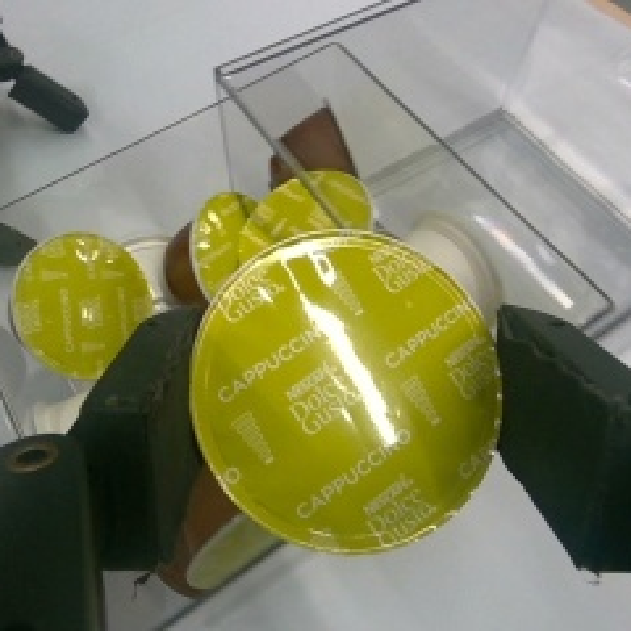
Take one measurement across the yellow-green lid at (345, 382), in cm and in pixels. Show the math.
Actual span ≈ 5.0 cm
Edge pixels: (345, 232), (345, 553)
Span in pixels = 553 - 232 = 321 px
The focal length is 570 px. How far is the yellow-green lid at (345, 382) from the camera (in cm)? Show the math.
Depth = focal length * actual span / span in pixels = 570 * 5.0 / 321 = 8.9 cm
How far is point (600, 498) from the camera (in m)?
0.071
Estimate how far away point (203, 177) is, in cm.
23.2
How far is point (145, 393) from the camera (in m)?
0.071
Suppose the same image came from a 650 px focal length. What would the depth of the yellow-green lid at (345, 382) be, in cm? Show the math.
Depth = focal length * actual span / span in pixels = 650 * 5.0 / 321 = 10.1 cm
